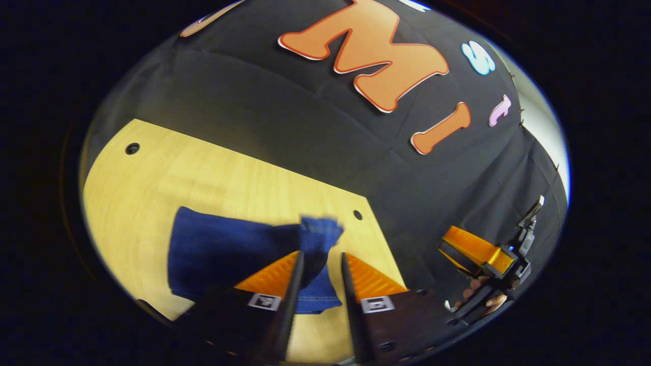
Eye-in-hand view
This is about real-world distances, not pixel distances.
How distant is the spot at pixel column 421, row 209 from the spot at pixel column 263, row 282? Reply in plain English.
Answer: My estimate is 79 cm.
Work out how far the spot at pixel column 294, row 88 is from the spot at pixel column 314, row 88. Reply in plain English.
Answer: The distance is about 5 cm.
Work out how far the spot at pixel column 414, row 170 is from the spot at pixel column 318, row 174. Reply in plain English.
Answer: 41 cm or so.
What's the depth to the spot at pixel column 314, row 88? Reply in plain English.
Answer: 34 cm.
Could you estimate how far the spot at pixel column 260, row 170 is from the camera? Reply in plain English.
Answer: It's 52 cm away.
